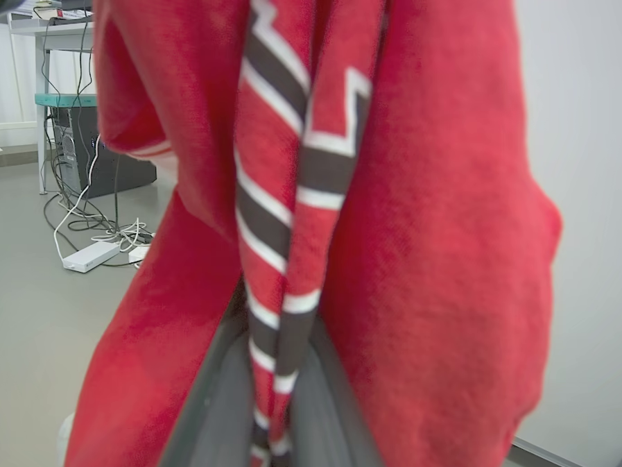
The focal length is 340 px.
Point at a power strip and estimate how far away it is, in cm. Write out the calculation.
Location: (81, 261)
Opposite edges: (67, 269), (116, 244)
Apparent size = √((116 - 67)² + (269 - 244)²) = 55 px
True size ≈ 19.5 cm
Depth = focal length × true size / apparent size = 340 × 19.5 / 55 = 120.5 cm
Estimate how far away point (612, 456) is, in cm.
54.8
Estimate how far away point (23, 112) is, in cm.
223.2
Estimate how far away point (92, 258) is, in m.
1.22
